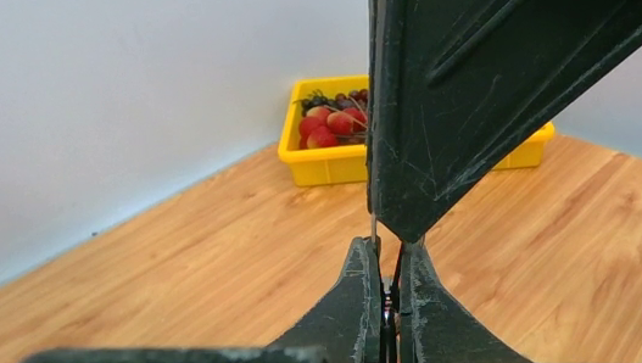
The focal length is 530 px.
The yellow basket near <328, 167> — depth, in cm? 71.9
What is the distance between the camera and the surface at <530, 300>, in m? 0.515
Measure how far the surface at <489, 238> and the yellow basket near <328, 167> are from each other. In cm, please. 23.6
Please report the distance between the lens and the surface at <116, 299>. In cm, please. 61.8
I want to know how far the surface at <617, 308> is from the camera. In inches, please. 19.1
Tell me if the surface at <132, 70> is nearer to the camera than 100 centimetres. yes
